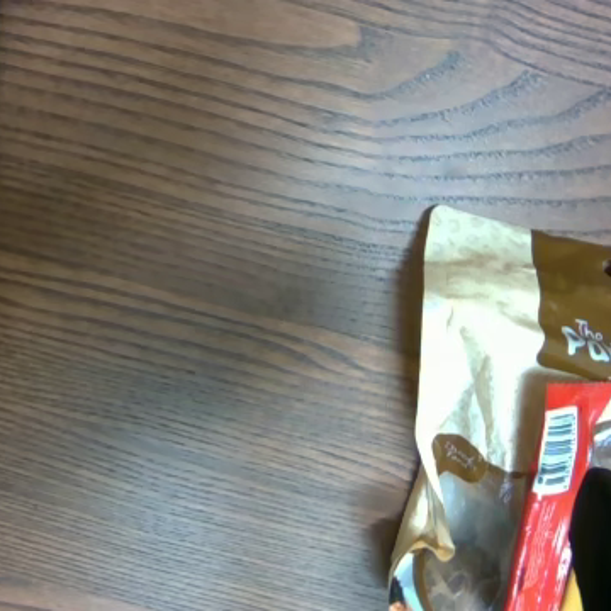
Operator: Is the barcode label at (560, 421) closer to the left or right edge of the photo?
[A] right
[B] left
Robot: [A]
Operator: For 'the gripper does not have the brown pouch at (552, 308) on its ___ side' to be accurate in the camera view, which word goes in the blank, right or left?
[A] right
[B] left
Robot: [B]
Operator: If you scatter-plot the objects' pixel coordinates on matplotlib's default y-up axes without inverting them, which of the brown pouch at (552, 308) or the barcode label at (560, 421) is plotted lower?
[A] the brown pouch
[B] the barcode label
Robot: [A]
